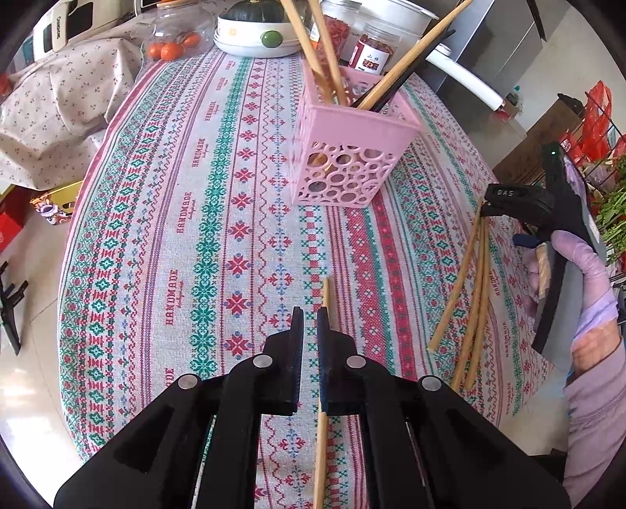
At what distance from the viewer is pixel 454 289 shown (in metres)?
0.20

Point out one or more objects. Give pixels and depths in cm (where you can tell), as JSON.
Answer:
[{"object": "pink perforated basket", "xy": [344, 153], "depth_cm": 15.0}, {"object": "patterned tablecloth", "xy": [204, 219], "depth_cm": 17.9}, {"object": "squash", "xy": [253, 11]}]

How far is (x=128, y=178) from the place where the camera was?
17.7 cm

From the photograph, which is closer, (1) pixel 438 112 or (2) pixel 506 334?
(2) pixel 506 334

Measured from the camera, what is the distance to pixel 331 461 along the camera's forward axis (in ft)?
0.40

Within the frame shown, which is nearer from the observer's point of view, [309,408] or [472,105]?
[309,408]

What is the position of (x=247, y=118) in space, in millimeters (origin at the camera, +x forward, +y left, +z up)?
(235, 74, 156)

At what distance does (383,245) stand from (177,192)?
188 millimetres

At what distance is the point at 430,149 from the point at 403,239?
0.581 feet

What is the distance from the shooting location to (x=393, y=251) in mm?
205

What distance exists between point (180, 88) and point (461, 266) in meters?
0.42

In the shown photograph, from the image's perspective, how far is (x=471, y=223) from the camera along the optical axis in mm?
250

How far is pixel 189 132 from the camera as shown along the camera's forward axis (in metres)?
0.21

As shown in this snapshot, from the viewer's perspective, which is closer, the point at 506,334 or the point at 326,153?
the point at 326,153

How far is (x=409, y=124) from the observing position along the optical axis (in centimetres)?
12.6

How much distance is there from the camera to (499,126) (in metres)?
1.41

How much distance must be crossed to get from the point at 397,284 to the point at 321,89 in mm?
165

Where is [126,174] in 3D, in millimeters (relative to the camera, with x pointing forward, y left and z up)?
(178, 186, 81)
